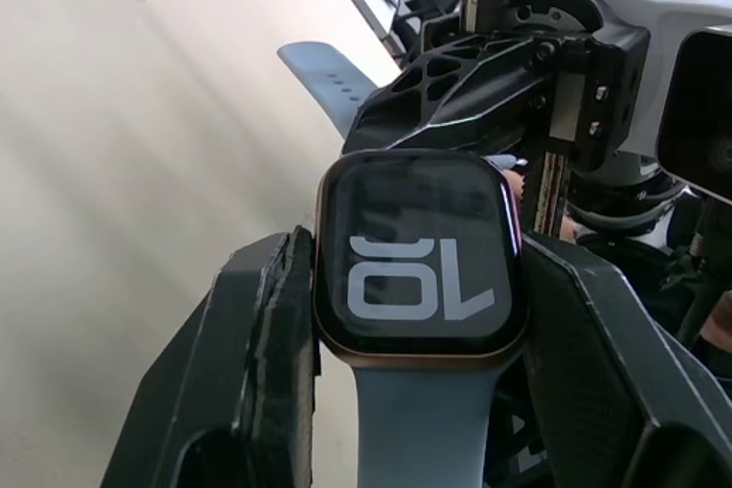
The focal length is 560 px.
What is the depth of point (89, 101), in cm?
17.9
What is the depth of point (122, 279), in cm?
15.3
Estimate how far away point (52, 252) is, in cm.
14.0
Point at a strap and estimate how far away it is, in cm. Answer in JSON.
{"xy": [423, 420], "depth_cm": 8.9}
